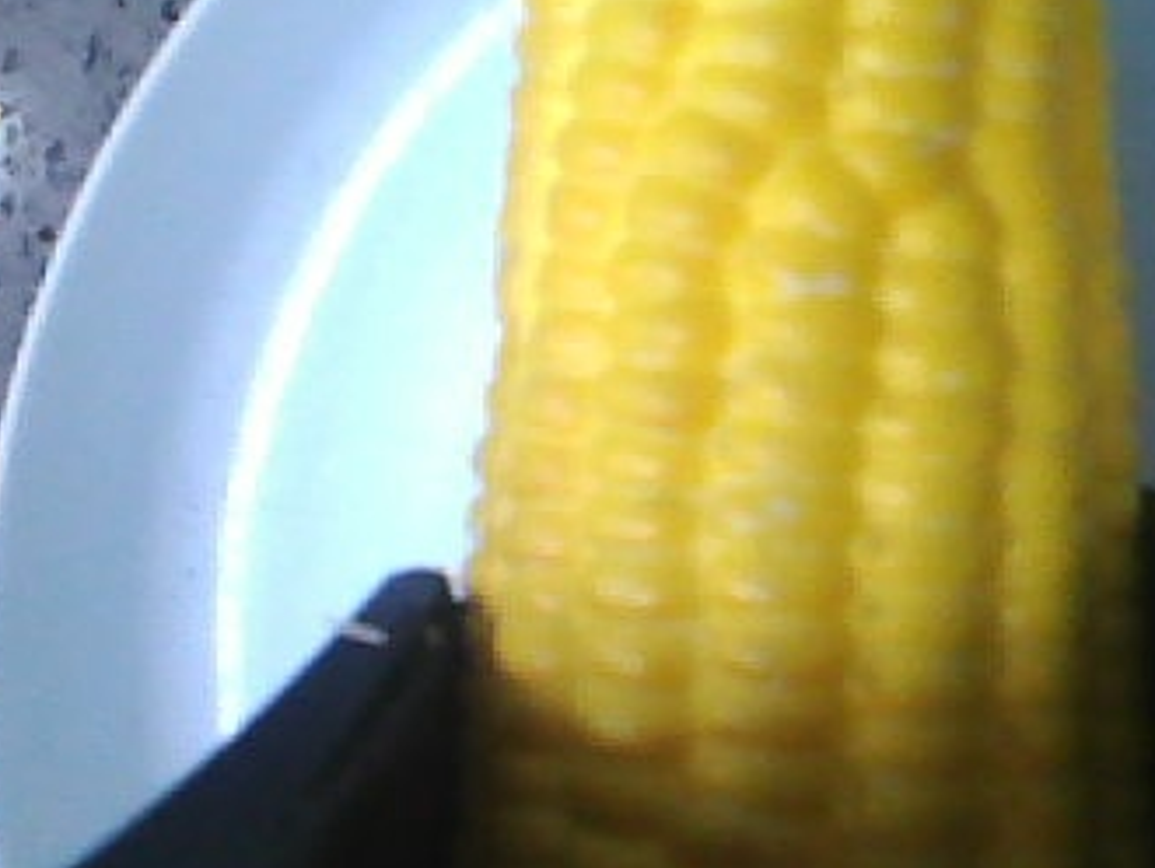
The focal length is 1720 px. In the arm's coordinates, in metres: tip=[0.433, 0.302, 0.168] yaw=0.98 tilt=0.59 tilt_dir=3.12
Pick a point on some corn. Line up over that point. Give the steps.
Corn: pixel (806, 834)
Where the gripper would land: (820, 691)
Offset right in the image ≈ 0.006 m
Offset up in the image ≈ -0.005 m
Image right, in the arm's axes = (cos(yaw), sin(yaw)) = (cos(0.98), sin(0.98)) = (0.557, 0.830)
Image up, in the arm's axes = (-sin(yaw), cos(yaw)) = (-0.830, 0.557)
Move = offset right × image right + offset up × image up = 0.006 × (0.557, 0.830) + (-0.005) × (-0.830, 0.557) = (0.007, 0.002) m
Target = tip + move = (0.433, 0.302) + (0.007, 0.002) = (0.440, 0.304) m
Length of the move = √(0.007² + 0.002²) = 0.007 m
Already lined up (within 0.02 m)? 0.007 < 0.02, so yes
